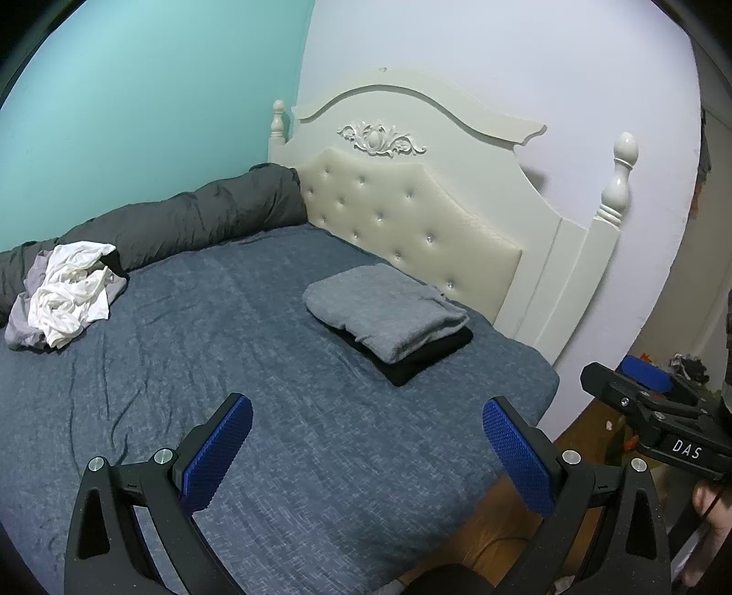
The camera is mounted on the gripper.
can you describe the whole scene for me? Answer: it's a bedroom with a large bed in a dark blue-grey cover, set against a pale wall with a teal wall to the left. some folded clothes lie near the ornate cream headboard, and a crumpled pile of white and grey fabric sits at the far left by a long rolled dark bedding. black grippers with blue pads reach in from the bottom and right.
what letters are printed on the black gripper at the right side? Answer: das
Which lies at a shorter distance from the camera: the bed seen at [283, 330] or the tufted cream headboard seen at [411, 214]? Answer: bed
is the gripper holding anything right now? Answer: no, it's open and empty
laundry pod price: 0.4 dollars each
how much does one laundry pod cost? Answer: one laundry pod costs 0.4 dollars.
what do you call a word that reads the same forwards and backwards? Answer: it's called a palindrome.
